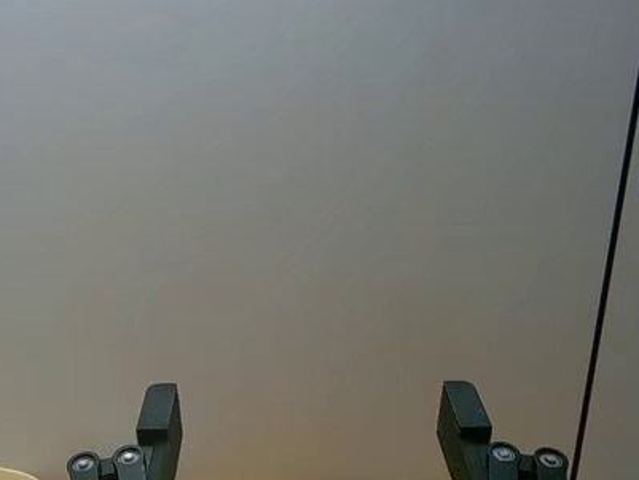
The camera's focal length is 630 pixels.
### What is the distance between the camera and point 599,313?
I'd estimate 43cm.

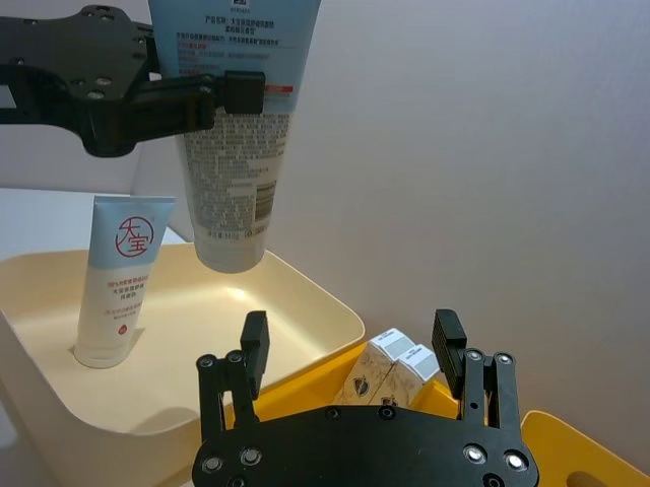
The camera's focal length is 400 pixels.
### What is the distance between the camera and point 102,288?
I'd estimate 35cm.

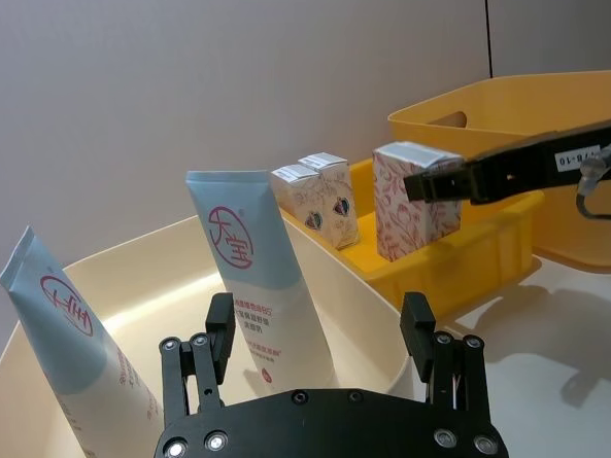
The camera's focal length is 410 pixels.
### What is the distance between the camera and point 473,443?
I'd estimate 11cm.

